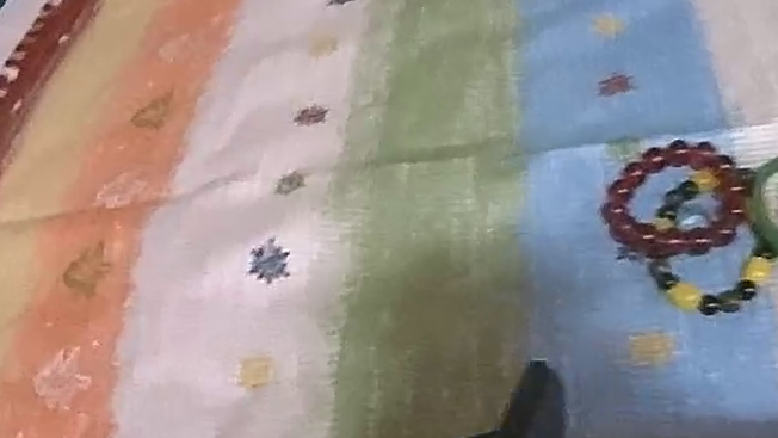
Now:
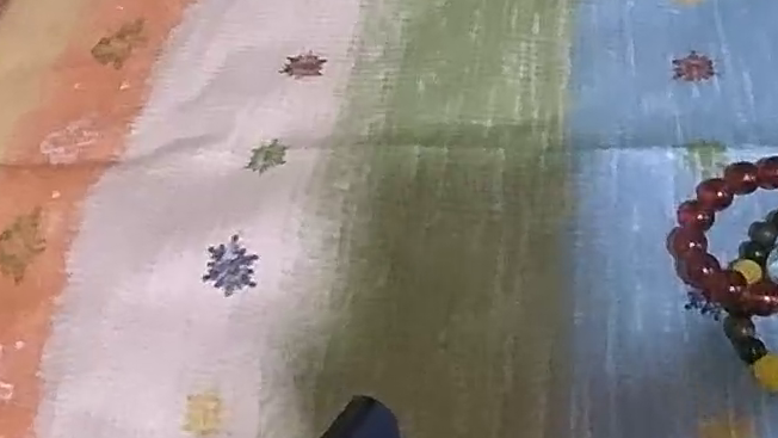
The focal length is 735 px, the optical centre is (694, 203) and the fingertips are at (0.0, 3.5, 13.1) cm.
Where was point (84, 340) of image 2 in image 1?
[151, 332]
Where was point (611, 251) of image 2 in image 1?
[558, 224]
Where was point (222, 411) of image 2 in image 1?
[270, 367]
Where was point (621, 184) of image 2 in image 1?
[562, 174]
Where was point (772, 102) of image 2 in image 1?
[678, 102]
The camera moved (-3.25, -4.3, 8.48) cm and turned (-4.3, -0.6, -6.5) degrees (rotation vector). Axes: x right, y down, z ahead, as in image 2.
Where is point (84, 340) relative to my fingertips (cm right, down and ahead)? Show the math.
In image 1: (151, 332)
Lens distortion: too large to triangulate
Estimated depth ≈ 21.5 cm
Right of the camera ≈ -24.5 cm
Down from the camera ≈ 5.5 cm
Offset = (right, down, depth) − fingertips = (-24.5, 5.5, 21.5) − (0.0, 3.5, 13.1) = (-24.5, 2.0, 8.4) cm
If I closed now, would that point be between the fingertips? no
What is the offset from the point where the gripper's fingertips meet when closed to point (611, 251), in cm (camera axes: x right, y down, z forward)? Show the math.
In image 1: (558, 224)
Lens distortion: small
Without the rotation = (558, 224) rotated by (4.3, 0.6, 6.5) degrees = (567, 154)
Parallax in y = 154 − 251 = -97 px
Pixels from centre = 154 − 203 = -49 px
Depth = (focal length × move down − pixels from centre × move ahead) ÷ parallax = (735 × (-4.3) − (-49) × 8.48) ÷ (-97) = (-3160.5 − (-415.52)) ÷ (-97) = -2744.98 ÷ (-97) = 28.3 cm
Right of the camera = (x − centre x) × depth ÷ focal length = (611 − 694) × 28.3 ÷ 735 = -3.2 cm
Down from the camera = (y − centre y) × depth ÷ focal length = (251 − 203) × 28.3 ÷ 735 = 1.8 cm
Offset = (right, down, depth) − fingertips = (-3.2, 1.8, 28.3) − (0.0, 3.5, 13.1) = (-3.2, -1.7, 15.2) cm
If I closed now, would that point be between the fingertips? no
